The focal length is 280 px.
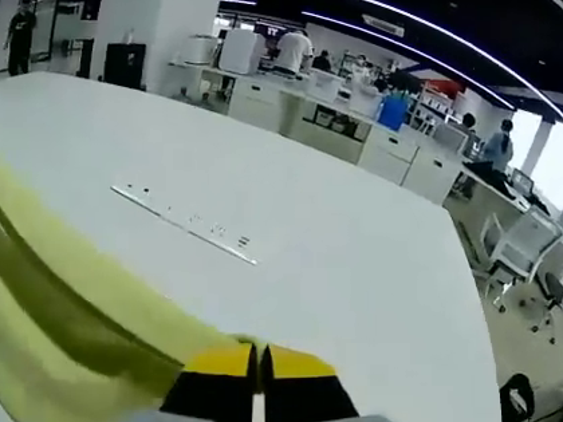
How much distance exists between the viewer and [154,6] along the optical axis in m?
1.921

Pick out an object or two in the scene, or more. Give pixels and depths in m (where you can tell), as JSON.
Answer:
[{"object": "yellow garment", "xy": [51, 314]}, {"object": "white table", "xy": [319, 247], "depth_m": 0.470}]

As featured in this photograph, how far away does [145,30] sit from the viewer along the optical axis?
6.701ft

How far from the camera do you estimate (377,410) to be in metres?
0.241

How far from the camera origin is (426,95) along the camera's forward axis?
15.980ft

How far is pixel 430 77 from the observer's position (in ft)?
16.211

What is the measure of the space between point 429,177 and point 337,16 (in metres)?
4.988

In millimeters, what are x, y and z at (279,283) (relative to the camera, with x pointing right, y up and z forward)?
(-2, -97, 371)

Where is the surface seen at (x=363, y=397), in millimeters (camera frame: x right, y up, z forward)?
(96, -204, 254)

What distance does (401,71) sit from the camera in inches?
194.83

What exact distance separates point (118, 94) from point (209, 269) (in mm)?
967

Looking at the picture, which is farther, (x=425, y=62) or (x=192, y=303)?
(x=425, y=62)

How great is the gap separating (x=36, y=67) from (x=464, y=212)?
315.23 inches

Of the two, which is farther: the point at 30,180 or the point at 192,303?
the point at 30,180

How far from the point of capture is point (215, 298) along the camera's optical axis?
317mm

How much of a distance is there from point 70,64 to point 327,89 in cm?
518.8

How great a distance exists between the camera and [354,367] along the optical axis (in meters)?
0.286

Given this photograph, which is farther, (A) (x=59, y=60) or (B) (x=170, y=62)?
(A) (x=59, y=60)
